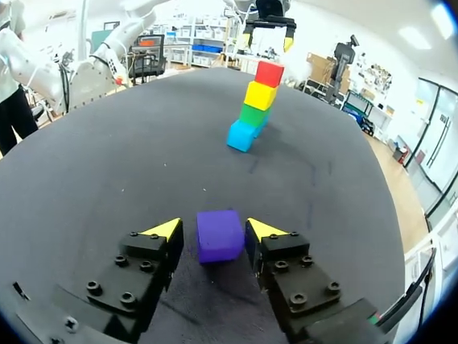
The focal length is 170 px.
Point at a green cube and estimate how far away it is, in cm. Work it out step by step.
Location: (251, 116)
Endpoints: (240, 113), (265, 118)
Size in the image = √((265 − 240)² + (118 − 113)²) = 25 px
Physical size ≈ 3.5 cm
Depth = focal length × physical size ÷ size in the image = 170 × 3.5 ÷ 25 = 23.8 cm
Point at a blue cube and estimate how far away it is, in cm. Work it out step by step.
Location: (241, 137)
Endpoints: (235, 148), (246, 123)
Size in the image = √((246 − 235)² + (148 − 123)²) = 27 px
Physical size ≈ 3.7 cm
Depth = focal length × physical size ÷ size in the image = 170 × 3.7 ÷ 27 = 23.3 cm
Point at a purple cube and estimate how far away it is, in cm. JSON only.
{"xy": [219, 229], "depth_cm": 10.2}
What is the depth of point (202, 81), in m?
0.488
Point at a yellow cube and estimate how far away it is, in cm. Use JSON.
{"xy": [260, 96], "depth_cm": 20.2}
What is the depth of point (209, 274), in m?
0.107
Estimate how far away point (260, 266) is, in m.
0.073
